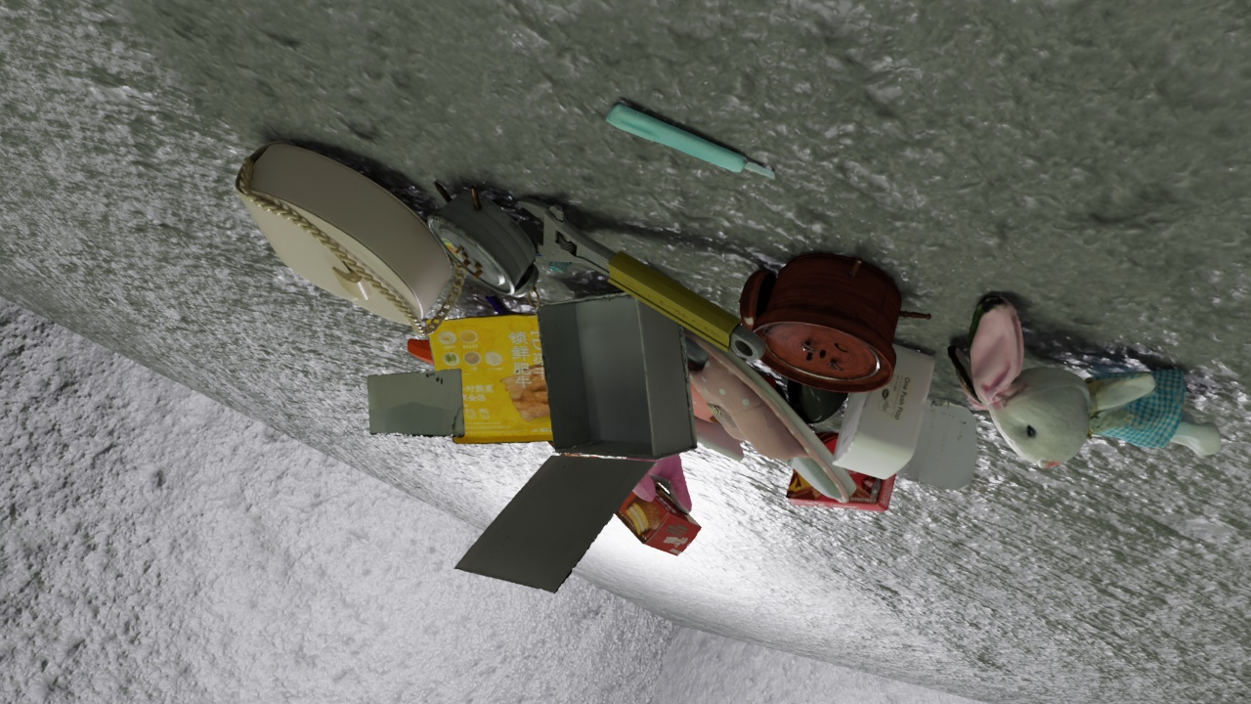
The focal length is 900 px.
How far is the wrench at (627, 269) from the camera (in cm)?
77.4
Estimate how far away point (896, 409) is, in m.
0.775
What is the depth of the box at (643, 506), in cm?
86.0
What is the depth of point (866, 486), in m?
1.022
